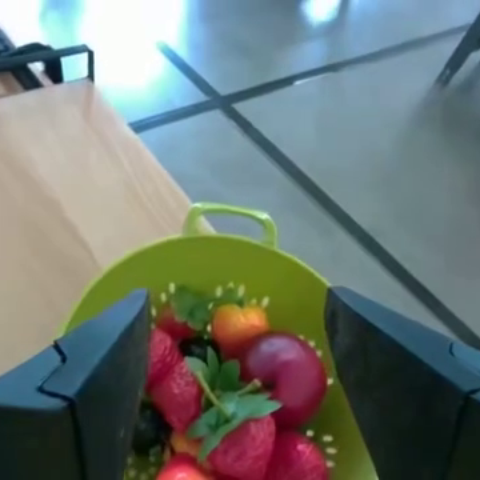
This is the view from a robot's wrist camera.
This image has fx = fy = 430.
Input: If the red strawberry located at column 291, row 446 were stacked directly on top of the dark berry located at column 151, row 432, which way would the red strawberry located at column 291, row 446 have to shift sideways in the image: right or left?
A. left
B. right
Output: A
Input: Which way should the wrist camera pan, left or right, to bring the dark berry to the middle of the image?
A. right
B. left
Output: B
